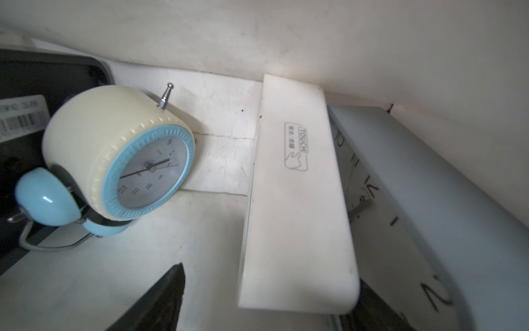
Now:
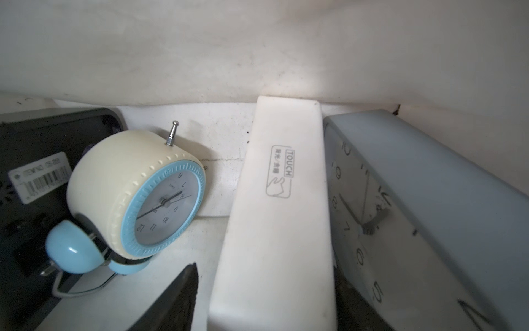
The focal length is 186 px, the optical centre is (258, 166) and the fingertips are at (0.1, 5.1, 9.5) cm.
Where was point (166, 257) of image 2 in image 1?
[145, 224]
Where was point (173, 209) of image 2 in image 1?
[158, 176]
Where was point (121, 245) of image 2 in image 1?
[101, 202]
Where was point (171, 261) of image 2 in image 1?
[150, 229]
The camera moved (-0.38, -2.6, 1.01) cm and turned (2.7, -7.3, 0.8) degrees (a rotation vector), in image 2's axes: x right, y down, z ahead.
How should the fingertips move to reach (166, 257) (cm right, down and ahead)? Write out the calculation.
Same point in image 1: (145, 224)
Lens distortion: small, but non-square pixels can throw off triangulation
Estimated depth ≈ 16.7 cm
Right of the camera ≈ -8.3 cm
Down from the camera ≈ 7.6 cm
From the fingertips = (right, down, depth) - fingertips = (-8.3, 7.6, 16.7) - (0.1, 5.1, 9.5) = (-8.4, 2.5, 7.2) cm
Would the fingertips close on that exact spot? no
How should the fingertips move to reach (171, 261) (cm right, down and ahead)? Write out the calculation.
Same point in image 1: (150, 229)
Lens distortion: small, but non-square pixels can throw off triangulation
Estimated depth ≈ 16.5 cm
Right of the camera ≈ -7.7 cm
Down from the camera ≈ 7.9 cm
From the fingertips = (right, down, depth) - fingertips = (-7.7, 7.9, 16.5) - (0.1, 5.1, 9.5) = (-7.8, 2.8, 7.0) cm
Would the fingertips close on that exact spot? no
